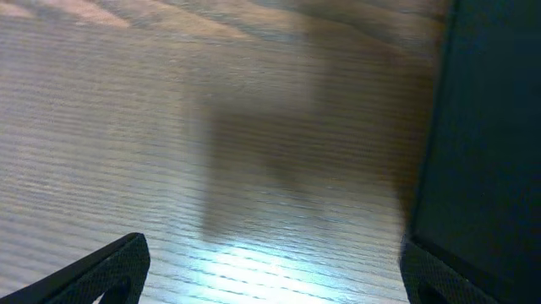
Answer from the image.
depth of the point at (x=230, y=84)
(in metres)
0.156 m
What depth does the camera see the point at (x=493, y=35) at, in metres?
0.150 m
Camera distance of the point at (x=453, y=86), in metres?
0.151 m
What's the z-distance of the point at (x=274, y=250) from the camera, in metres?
0.151 m
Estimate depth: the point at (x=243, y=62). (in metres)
0.156 m
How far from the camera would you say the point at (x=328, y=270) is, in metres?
0.149 m
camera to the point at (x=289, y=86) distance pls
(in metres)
0.155 m
